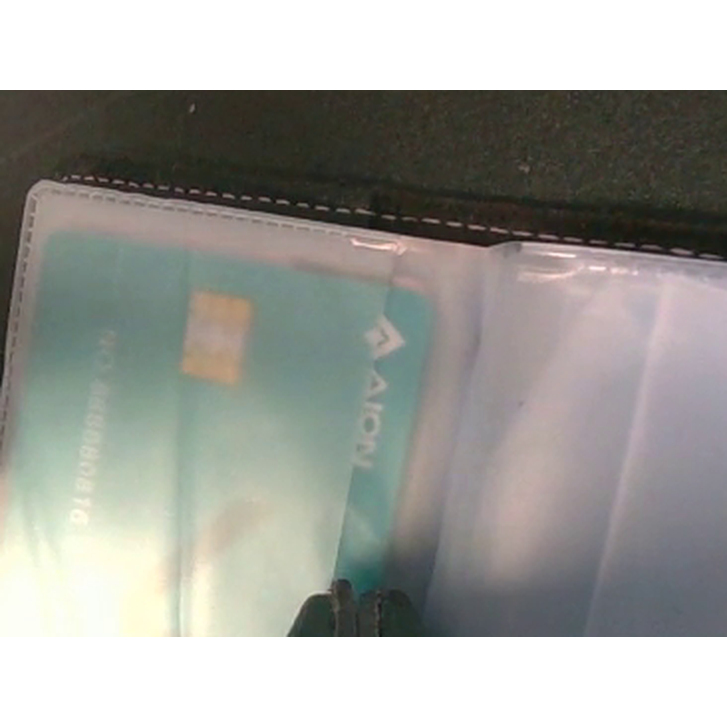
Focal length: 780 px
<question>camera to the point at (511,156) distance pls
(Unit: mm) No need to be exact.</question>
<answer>94 mm</answer>
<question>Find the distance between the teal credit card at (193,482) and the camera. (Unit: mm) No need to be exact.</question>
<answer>98 mm</answer>
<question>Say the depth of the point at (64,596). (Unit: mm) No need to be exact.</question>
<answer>105 mm</answer>
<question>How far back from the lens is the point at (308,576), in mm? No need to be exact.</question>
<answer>94 mm</answer>
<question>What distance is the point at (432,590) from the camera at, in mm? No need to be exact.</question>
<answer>90 mm</answer>
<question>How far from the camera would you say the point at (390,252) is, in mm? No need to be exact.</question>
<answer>90 mm</answer>
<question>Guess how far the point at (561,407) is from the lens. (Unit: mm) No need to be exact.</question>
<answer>84 mm</answer>
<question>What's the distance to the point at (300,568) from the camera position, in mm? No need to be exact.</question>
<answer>94 mm</answer>
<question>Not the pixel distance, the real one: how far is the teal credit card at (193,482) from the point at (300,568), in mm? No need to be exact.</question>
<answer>17 mm</answer>
